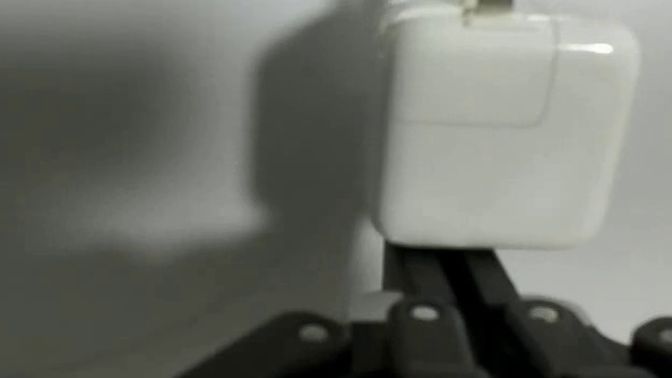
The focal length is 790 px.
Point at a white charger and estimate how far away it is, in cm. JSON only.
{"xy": [510, 78], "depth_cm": 13.7}
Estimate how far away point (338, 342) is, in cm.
11.9
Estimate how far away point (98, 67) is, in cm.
18.3
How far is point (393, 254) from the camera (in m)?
0.156
